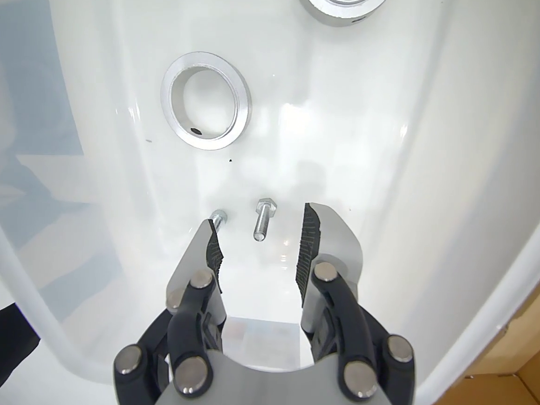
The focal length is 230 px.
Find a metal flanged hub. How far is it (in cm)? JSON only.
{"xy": [191, 63], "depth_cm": 11.5}
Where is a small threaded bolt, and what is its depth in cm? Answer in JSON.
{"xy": [265, 207], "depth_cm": 15.9}
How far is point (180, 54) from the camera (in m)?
0.12
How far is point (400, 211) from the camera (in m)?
0.16
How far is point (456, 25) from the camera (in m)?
0.10
